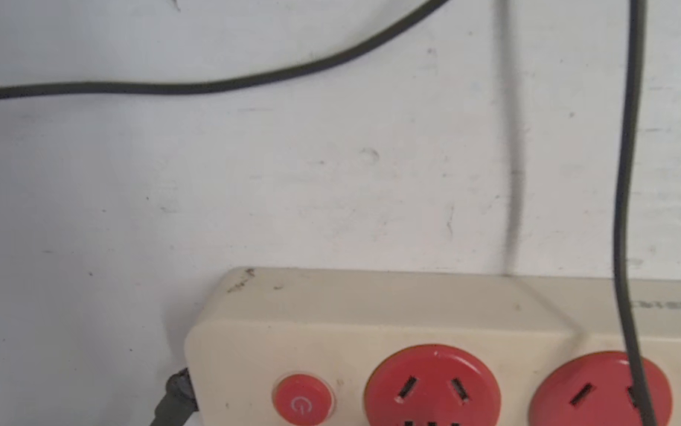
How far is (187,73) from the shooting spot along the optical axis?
139mm

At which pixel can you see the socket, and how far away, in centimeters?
[432,404], 12.4 centimeters

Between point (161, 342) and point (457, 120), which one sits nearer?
point (457, 120)

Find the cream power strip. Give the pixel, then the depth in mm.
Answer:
(634,313), 123 mm

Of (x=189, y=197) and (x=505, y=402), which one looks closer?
(x=505, y=402)

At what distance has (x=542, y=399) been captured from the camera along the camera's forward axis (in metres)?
0.122

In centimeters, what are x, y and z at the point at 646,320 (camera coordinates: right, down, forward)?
(7.9, 2.6, 12.1)

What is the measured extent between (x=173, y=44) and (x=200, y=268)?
0.058m

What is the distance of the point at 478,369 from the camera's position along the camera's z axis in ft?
0.395

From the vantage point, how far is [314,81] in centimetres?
13.4

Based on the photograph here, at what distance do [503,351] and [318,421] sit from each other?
0.054 meters

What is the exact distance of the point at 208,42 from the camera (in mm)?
135

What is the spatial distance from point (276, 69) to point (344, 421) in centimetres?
8.9

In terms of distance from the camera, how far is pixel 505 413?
126mm

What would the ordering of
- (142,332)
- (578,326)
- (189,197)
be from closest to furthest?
(578,326)
(189,197)
(142,332)

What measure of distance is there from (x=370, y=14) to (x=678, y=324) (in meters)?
0.104

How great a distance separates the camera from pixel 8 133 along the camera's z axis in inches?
5.98

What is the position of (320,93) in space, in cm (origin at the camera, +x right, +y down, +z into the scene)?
(-0.4, -2.7, 13.5)

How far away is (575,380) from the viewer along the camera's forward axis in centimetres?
11.8
